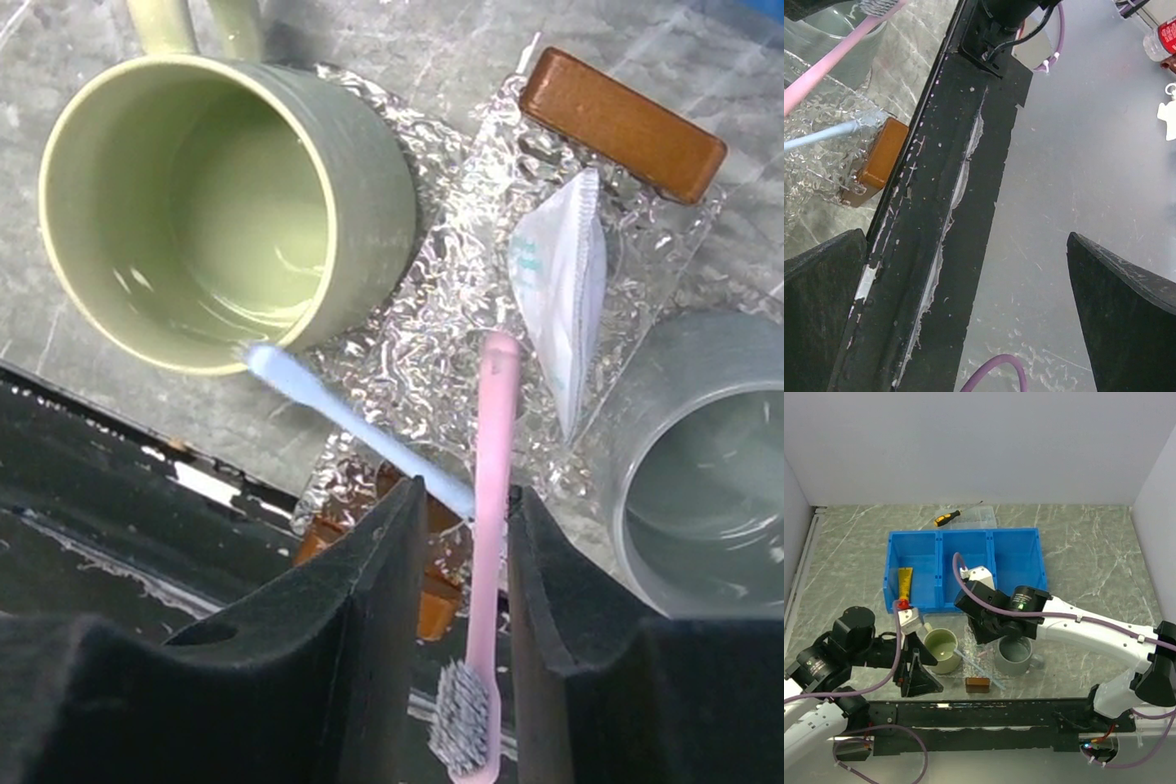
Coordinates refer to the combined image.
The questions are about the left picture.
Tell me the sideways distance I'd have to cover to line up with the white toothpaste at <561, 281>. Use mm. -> I'd say 18 mm to the right.
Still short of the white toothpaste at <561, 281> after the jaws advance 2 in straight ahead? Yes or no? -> No.
